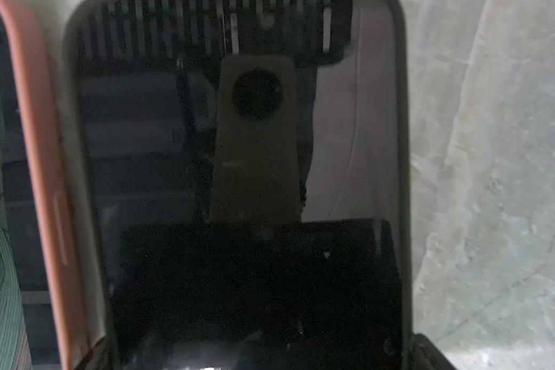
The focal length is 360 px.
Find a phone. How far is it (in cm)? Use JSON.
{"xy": [235, 168], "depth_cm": 8.0}
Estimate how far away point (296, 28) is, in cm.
7.7
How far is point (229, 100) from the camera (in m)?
0.078
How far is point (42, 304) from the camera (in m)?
0.089
